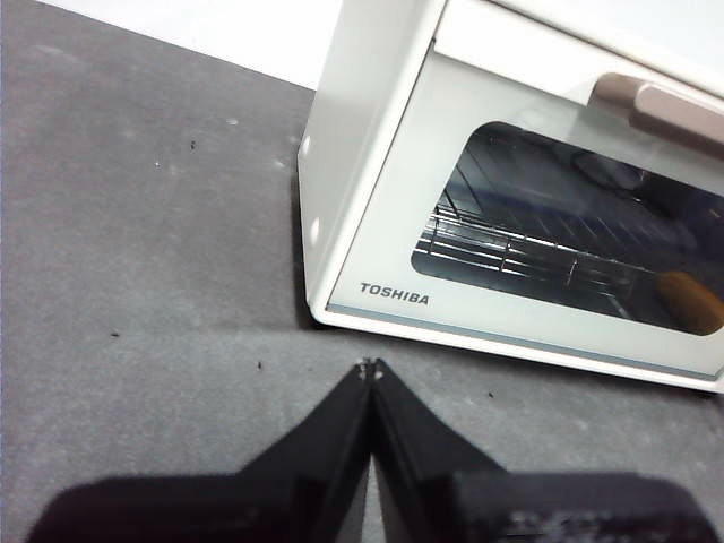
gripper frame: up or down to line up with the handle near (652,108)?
up

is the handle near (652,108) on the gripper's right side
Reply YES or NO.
YES

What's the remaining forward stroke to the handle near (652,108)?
105 millimeters

